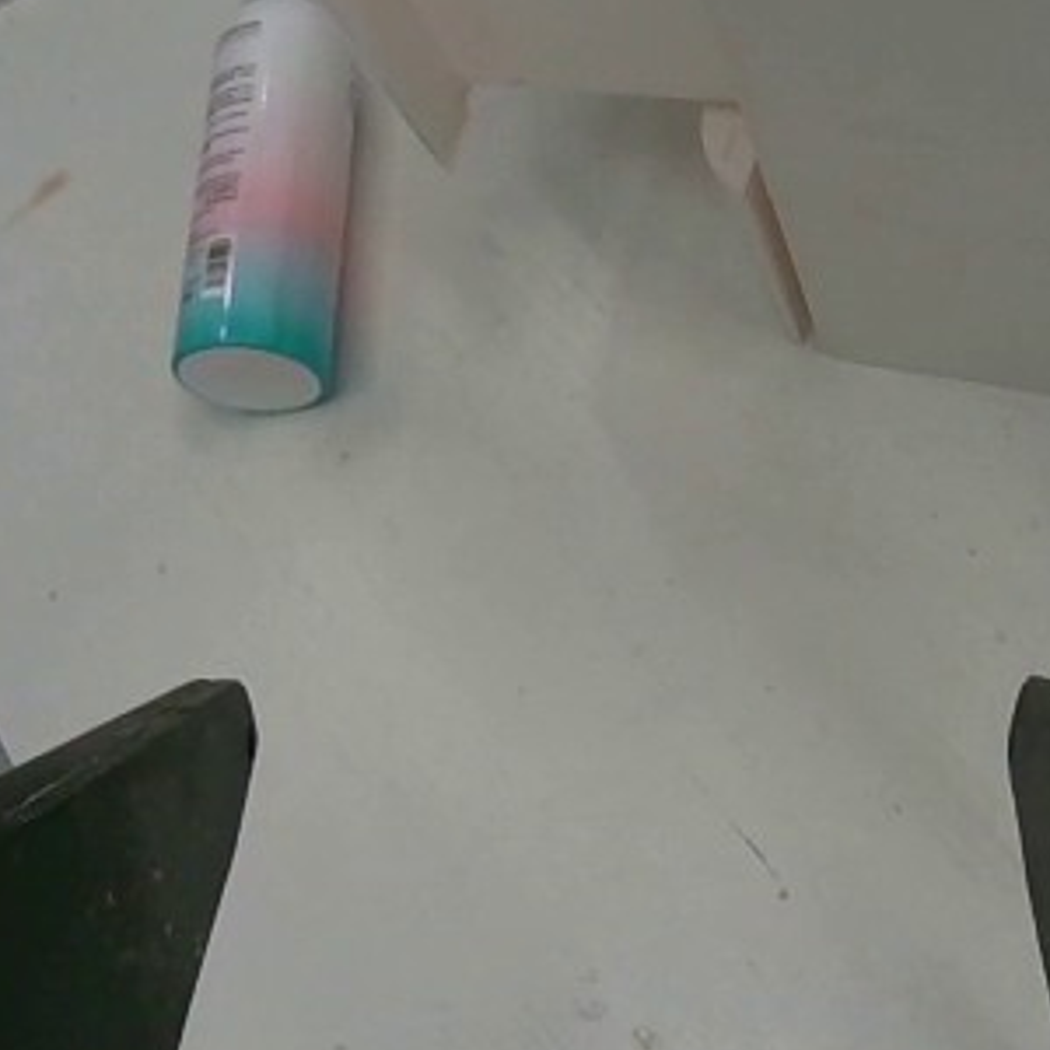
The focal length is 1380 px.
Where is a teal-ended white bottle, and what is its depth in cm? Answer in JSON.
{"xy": [253, 337], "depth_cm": 38.2}
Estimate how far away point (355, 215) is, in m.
0.439
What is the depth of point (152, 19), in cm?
49.4
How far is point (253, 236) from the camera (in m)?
0.391
